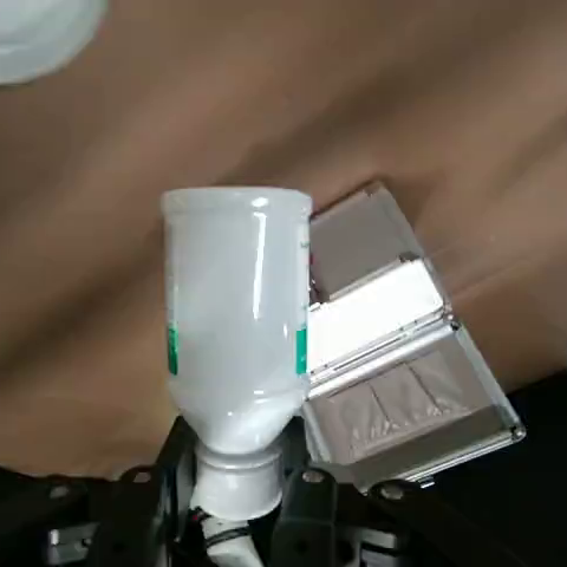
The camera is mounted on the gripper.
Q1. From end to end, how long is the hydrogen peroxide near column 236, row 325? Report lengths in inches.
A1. 3.8 inches

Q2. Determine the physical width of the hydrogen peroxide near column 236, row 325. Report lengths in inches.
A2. 1.6 inches

